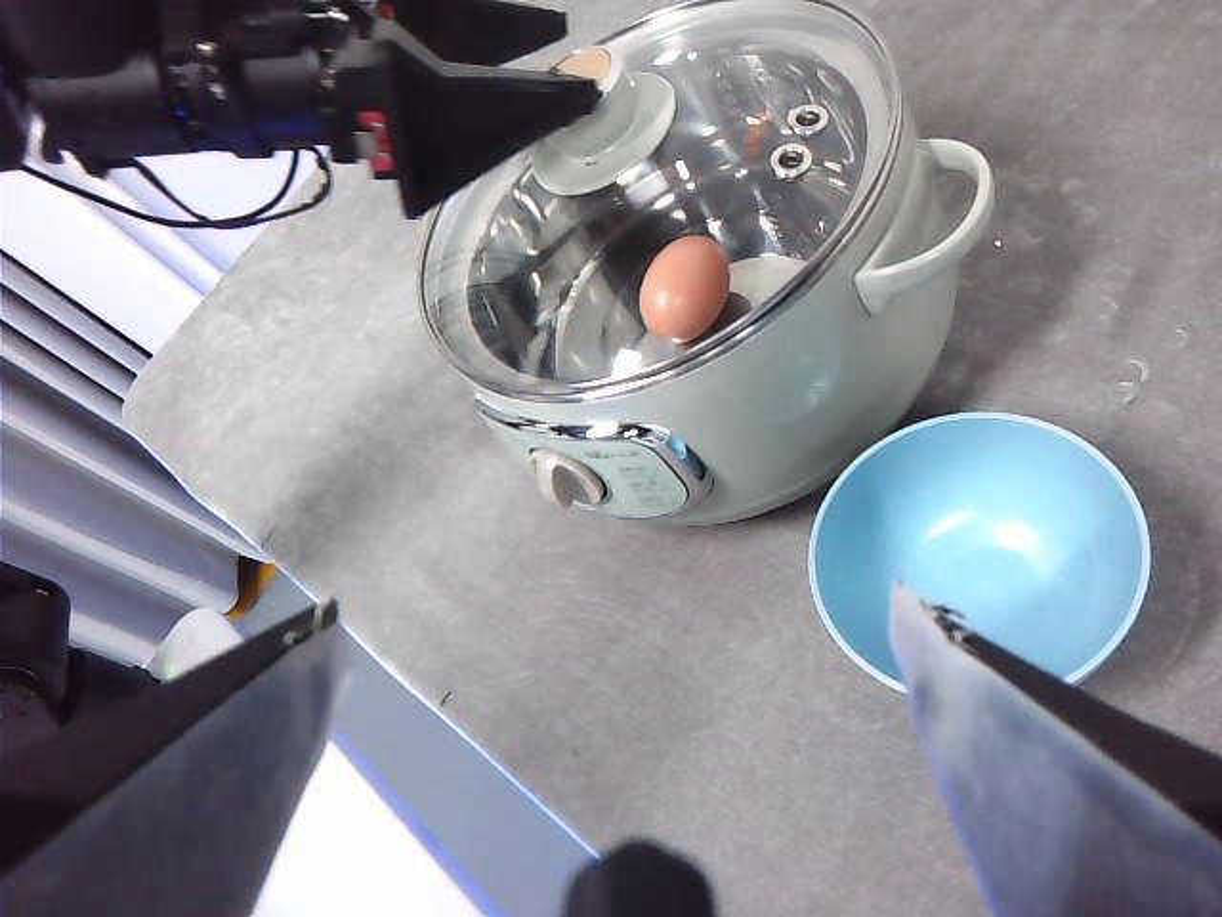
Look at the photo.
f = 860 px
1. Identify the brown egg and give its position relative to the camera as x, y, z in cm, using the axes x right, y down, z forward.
[3.0, -8.3, 42.3]
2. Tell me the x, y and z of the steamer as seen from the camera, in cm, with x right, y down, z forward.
[5.5, -2.9, 33.8]
